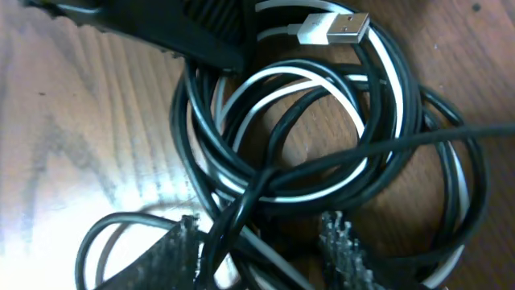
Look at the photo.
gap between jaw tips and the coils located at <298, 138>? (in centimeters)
approx. 5.1 centimeters

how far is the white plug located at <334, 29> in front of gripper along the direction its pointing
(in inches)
approx. 1.5 inches

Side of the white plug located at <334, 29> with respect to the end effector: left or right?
right

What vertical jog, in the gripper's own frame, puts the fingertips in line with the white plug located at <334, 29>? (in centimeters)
up: 7.0 centimeters

